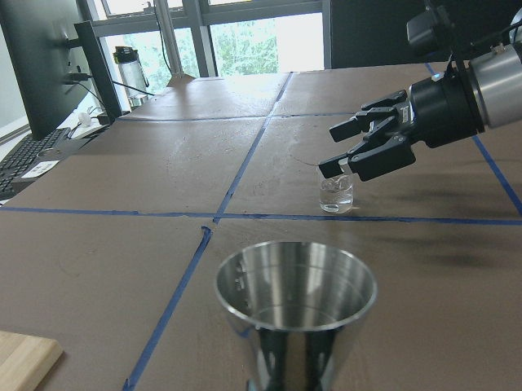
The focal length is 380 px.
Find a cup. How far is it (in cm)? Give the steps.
Location: (336, 191)
Endpoints: (320, 190), (352, 190)
Size in pixels = 352 - 320 = 32 px
Real size ~ 4.3 cm
Depth = focal length * real size / size in pixels = 380 * 4.3 / 32 = 51.1 cm
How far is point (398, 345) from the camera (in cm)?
33.7
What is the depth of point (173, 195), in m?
0.617
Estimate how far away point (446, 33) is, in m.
0.330
